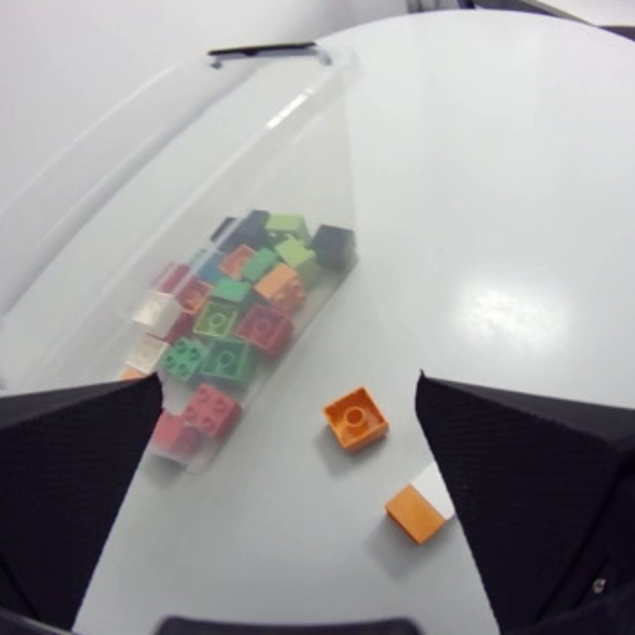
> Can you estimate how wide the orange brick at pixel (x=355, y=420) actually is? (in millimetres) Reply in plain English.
The orange brick at pixel (x=355, y=420) measures 35 mm across.
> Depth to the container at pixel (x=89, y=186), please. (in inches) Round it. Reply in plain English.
Along the camera's viewing axis, the container at pixel (x=89, y=186) is 11 in out.
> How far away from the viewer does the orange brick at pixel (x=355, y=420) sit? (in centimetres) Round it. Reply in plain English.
The orange brick at pixel (x=355, y=420) appears at a camera distance of 25 cm.
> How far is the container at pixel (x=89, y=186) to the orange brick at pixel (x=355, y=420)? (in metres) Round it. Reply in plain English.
The Euclidean distance from the container at pixel (x=89, y=186) to the orange brick at pixel (x=355, y=420) measures 0.26 m.
